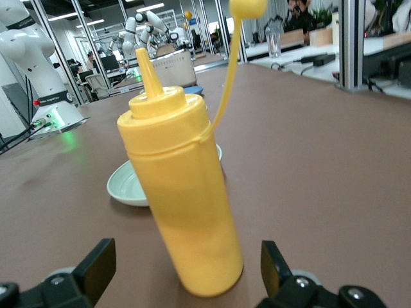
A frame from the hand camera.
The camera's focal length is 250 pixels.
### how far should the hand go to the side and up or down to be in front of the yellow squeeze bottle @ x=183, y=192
0.5 centimetres to the left / 3.5 centimetres up

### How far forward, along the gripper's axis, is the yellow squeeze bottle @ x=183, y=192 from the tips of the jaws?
0.6 centimetres

